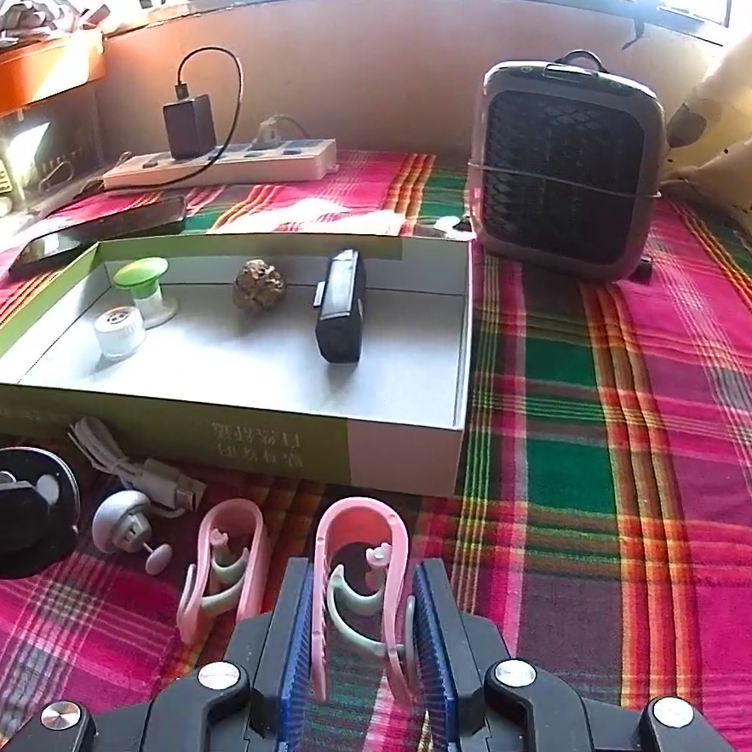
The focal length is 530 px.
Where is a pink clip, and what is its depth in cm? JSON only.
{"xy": [237, 576], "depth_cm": 15.9}
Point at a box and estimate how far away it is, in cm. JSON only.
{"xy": [251, 376], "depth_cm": 24.2}
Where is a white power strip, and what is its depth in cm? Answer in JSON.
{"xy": [299, 161], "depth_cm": 43.8}
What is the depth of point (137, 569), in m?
0.173
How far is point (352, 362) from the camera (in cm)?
24.4
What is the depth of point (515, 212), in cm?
28.8
